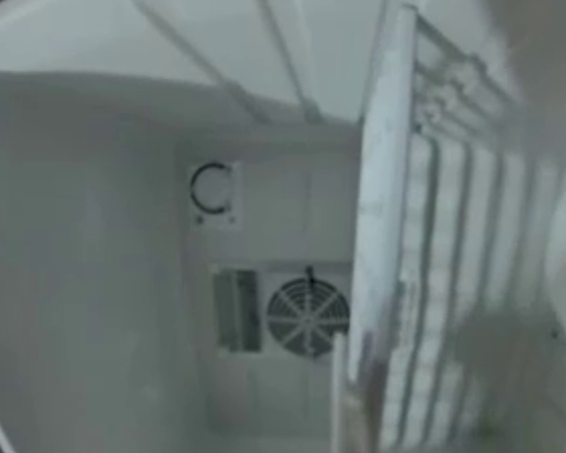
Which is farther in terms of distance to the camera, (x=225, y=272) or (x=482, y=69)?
(x=225, y=272)

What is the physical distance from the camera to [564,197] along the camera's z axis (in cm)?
21.0

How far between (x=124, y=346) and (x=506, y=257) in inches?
13.71

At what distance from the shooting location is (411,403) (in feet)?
0.904

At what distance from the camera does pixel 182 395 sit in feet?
0.928

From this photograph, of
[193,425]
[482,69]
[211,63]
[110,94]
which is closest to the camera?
[482,69]

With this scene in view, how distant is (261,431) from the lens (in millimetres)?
309

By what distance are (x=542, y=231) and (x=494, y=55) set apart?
0.224m

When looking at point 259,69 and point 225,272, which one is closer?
point 259,69

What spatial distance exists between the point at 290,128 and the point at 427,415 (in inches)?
13.01

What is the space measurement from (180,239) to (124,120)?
12.2 cm

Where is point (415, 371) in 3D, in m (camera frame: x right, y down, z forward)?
(0.138, 0.148, 0.273)

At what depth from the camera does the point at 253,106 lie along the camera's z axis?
0.211 metres

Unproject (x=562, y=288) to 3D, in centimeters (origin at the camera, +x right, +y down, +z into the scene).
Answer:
(24.4, 3.9, 19.5)

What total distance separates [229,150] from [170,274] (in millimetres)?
124

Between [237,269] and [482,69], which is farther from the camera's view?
[237,269]

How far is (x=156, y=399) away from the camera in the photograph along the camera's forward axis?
24.2cm

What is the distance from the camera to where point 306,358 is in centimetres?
29.1

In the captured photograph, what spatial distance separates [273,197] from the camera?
0.286 m

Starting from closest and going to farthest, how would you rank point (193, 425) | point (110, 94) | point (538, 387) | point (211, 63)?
point (211, 63)
point (110, 94)
point (538, 387)
point (193, 425)

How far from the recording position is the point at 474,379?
0.849 ft

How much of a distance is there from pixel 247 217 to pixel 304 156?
0.074 meters

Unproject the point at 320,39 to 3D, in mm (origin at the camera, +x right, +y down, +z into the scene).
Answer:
(12, -78, 125)
